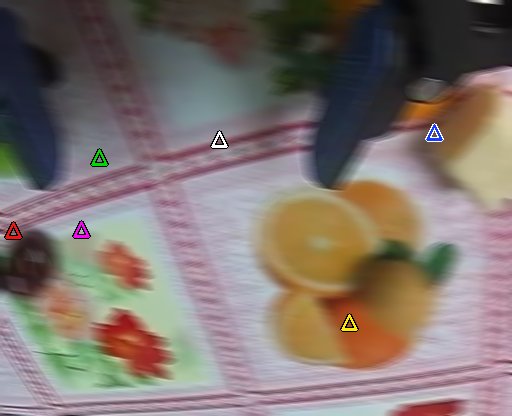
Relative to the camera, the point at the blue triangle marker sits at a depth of 14.5 cm.
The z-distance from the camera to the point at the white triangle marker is 16.0 cm.
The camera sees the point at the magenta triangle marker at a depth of 18.2 cm.
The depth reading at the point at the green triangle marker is 16.7 cm.
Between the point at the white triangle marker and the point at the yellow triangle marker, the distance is 9.3 cm.
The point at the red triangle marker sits 18.6 cm from the camera.
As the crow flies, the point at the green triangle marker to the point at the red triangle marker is 6.0 cm.
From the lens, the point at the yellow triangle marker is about 18.7 cm away.
